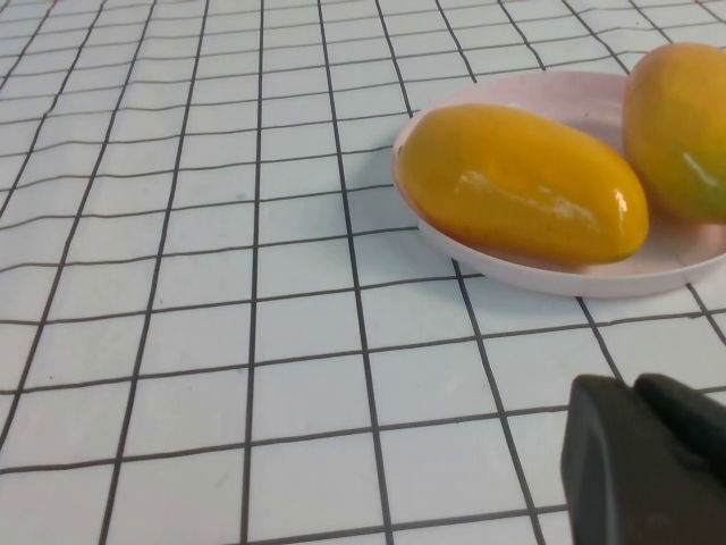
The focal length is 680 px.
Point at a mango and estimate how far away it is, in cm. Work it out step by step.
Position in the image: (511, 181)
Edges: (398, 158), (647, 207)
Apparent size = sqrt((647 - 398)^2 + (207 - 158)^2) = 254 px
Physical size ≈ 11.5 cm
Depth = focal length * physical size / apparent size = 680 * 11.5 / 254 = 30.8 cm
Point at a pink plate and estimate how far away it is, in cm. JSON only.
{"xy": [678, 254], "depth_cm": 31.1}
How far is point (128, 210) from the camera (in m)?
0.377
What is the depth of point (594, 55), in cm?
47.1
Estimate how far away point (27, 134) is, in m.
0.451
